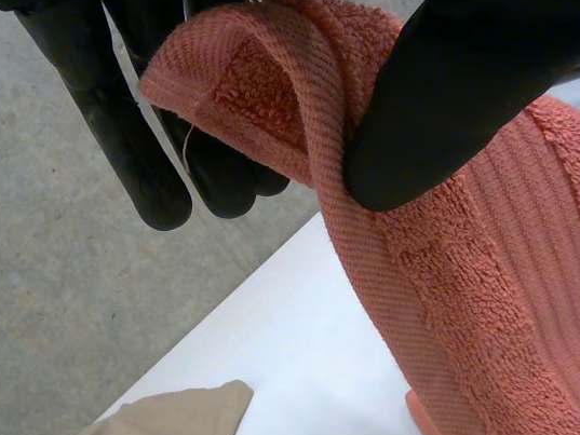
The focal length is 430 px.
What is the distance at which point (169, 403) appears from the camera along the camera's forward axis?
46.7 cm

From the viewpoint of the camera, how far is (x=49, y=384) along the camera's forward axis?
58.2 centimetres

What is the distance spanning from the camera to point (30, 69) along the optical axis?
22.89 inches

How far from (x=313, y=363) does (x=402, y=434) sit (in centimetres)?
13.1

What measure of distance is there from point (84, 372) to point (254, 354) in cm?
29.4

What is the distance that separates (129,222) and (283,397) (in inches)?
15.01

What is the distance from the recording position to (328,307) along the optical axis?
0.47 m

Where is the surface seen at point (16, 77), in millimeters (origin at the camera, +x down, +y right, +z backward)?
(-195, -378, -574)

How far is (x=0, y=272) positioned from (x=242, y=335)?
340 millimetres

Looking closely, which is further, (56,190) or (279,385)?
(56,190)

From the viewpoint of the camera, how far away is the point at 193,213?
2.249ft

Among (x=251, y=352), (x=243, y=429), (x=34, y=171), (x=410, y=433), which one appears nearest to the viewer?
(x=410, y=433)

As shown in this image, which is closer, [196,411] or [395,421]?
[395,421]

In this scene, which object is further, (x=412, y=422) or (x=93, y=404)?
(x=93, y=404)

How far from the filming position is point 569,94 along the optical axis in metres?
0.55

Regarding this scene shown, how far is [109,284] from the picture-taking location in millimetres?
623

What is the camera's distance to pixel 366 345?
14.86 inches

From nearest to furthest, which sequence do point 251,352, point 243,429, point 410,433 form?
point 410,433
point 243,429
point 251,352

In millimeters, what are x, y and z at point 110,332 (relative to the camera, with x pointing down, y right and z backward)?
(173, -267, -621)

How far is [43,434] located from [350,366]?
483 mm

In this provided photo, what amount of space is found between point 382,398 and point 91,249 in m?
0.47

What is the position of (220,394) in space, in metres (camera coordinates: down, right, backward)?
(0.177, -0.069, -0.418)

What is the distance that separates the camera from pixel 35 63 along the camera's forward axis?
58.5cm
